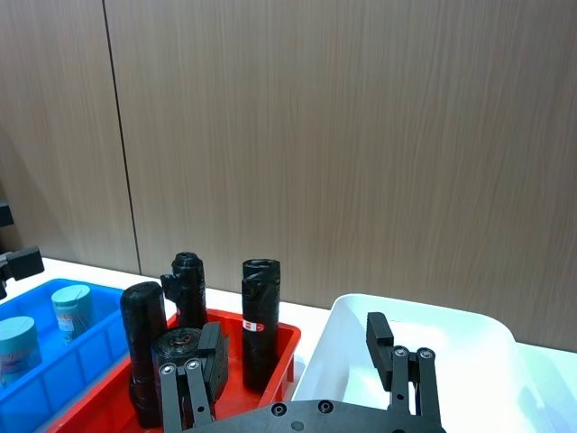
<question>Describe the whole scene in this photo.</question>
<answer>Three open trays sit in a row on a white surface in front of a wood-grain panel. The left one holds round tubs with pale blue-green lids, the middle one holds several objects wrapped in shiny black material, and the right one looks empty. Dark gripper jaws reach in from the bottom edge.</answer>
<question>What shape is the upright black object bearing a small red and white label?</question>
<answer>A tall cylinder</answer>
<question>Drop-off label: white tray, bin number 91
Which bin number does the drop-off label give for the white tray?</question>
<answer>The label gives bin number 91.</answer>
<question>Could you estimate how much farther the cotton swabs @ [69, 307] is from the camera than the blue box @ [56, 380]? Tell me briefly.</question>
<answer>8.7 cm, approximately.</answer>
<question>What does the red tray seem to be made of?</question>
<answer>It seems to be made of plastic.</answer>
